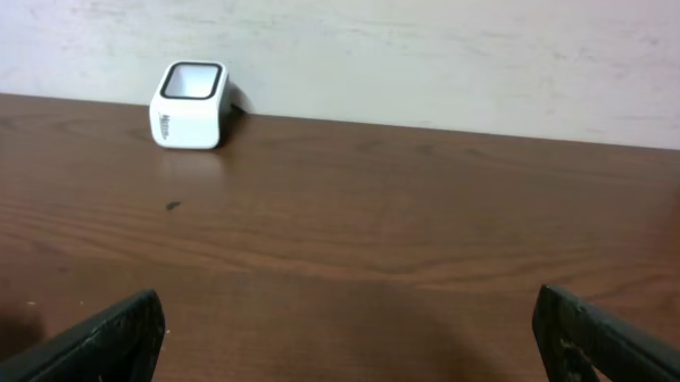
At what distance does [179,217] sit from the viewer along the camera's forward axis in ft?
1.216

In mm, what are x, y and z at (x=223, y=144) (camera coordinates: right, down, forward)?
(-160, -63, 508)

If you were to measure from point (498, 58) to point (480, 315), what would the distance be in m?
0.395

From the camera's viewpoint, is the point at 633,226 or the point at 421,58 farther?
the point at 421,58

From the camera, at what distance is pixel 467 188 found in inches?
17.74

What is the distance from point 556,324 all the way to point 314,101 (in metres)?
0.543

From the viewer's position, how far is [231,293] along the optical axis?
29.6 centimetres

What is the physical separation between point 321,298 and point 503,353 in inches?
5.50

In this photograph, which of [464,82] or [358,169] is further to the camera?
[464,82]

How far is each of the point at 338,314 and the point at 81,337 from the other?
0.226m

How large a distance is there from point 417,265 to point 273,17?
40.4 centimetres

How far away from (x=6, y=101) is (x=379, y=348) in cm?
69.6

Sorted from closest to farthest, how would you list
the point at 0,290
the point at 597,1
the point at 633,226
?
1. the point at 0,290
2. the point at 633,226
3. the point at 597,1

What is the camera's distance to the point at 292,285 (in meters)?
0.307

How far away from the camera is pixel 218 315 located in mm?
278

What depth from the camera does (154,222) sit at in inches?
14.31

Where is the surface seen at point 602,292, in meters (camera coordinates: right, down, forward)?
(0.228, 0.089, 0.319)

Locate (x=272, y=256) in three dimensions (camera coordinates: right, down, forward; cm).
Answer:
(-6.1, 5.9, 33.3)

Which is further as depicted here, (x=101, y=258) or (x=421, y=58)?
(x=421, y=58)

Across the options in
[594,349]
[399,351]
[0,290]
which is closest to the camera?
[594,349]

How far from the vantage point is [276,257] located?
332mm

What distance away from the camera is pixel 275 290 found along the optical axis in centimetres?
30.1

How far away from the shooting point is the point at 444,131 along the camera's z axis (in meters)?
0.590
